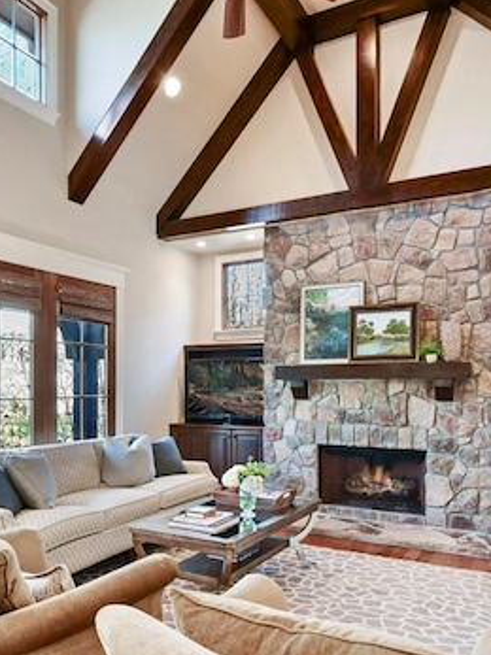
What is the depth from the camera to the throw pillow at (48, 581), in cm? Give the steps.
Edge pixels: (28, 589), (70, 572)
True span parallel to the image plane ≈ 16.7 cm
Span in pixels = √((70 − 28)² + (589 − 572)²) = 45 px
Focal length ≈ 560 px
Depth = focal length × true span ÷ span in pixels = 560 × 16.7 ÷ 45 = 207.8 cm
